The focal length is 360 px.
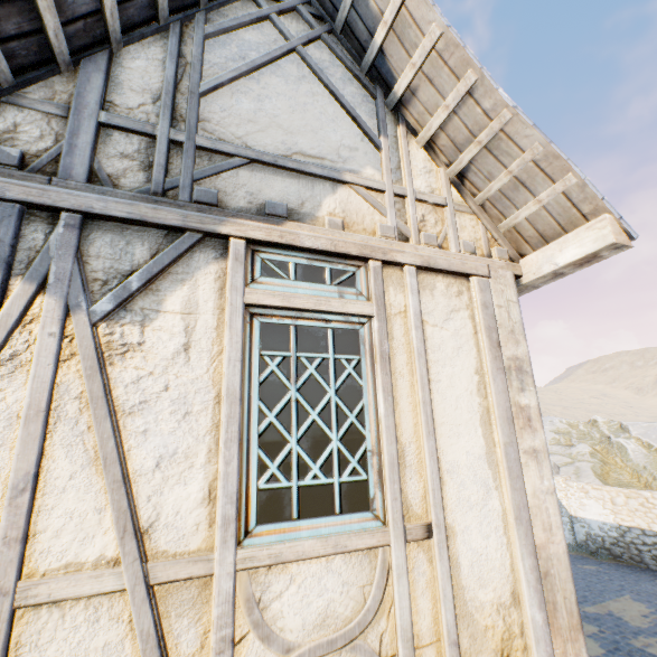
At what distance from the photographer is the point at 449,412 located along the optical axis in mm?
2571

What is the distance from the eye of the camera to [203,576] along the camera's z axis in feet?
5.73

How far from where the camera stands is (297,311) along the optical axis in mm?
2368

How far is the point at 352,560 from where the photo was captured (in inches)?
80.4

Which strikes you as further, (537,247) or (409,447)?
(537,247)

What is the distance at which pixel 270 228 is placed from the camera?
2.41 meters

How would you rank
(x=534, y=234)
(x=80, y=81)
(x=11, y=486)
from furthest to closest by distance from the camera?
(x=534, y=234) > (x=80, y=81) > (x=11, y=486)

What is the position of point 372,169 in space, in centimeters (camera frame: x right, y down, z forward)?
(38, -138, 314)

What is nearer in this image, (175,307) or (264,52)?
(175,307)

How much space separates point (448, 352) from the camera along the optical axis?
2.73m

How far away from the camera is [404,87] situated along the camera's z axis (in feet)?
10.5

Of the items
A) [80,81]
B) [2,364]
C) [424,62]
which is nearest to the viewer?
[2,364]

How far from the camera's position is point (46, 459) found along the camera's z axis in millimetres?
1687

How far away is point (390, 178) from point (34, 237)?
256 centimetres

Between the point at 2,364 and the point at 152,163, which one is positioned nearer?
the point at 2,364

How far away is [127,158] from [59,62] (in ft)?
2.26

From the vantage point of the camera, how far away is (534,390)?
9.63 feet

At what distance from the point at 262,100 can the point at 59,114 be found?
1.40 meters

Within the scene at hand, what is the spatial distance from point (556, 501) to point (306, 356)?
7.34 ft

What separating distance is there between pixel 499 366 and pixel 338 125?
8.01 ft

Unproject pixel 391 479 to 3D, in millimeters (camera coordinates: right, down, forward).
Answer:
(395, 949, 2225)

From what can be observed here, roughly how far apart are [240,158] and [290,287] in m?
1.08

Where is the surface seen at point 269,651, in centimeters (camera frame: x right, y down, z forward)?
(-30, 162, 178)
